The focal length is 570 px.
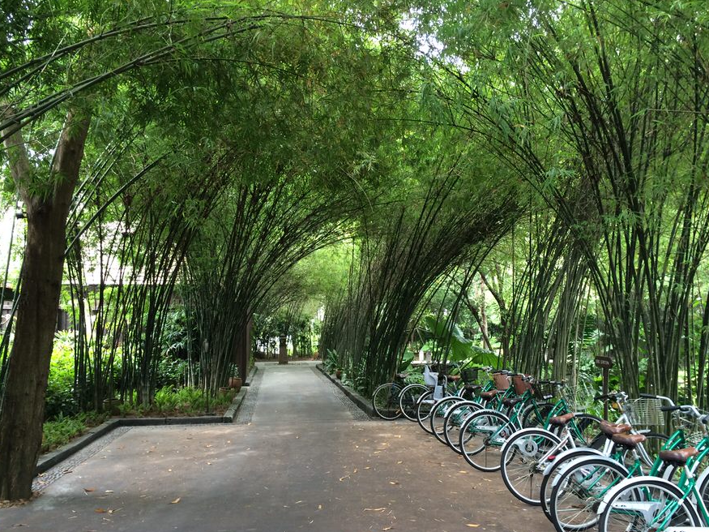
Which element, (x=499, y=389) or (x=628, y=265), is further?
(x=499, y=389)

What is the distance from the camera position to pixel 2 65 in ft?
10.8

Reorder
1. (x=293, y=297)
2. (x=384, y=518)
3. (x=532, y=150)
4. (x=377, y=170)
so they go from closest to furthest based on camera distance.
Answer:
(x=384, y=518), (x=532, y=150), (x=377, y=170), (x=293, y=297)

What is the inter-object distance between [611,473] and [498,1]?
90.6 inches

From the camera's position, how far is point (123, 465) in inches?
176

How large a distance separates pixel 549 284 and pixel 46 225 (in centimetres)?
427

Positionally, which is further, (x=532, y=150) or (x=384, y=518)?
(x=532, y=150)

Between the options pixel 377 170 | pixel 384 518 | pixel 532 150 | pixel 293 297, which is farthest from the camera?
pixel 293 297

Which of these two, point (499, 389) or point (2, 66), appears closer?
point (2, 66)

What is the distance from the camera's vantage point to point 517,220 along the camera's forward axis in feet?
18.7

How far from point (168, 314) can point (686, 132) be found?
764 centimetres

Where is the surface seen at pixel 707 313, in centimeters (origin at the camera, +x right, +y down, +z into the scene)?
(203, 27, 328)

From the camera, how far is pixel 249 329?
14.8 metres

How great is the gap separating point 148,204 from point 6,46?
277 cm

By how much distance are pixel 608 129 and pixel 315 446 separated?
355 cm

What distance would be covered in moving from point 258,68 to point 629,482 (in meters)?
2.84

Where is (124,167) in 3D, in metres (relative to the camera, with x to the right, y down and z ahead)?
(-2.05, -0.88, 5.07)

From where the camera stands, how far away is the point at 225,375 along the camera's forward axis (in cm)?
805

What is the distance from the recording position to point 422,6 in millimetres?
3176

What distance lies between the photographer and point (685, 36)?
2757mm

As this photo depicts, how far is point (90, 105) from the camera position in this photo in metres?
3.01

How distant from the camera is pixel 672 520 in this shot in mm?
2404

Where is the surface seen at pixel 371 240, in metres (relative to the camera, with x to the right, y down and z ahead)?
(0.25, -0.37, 8.30)
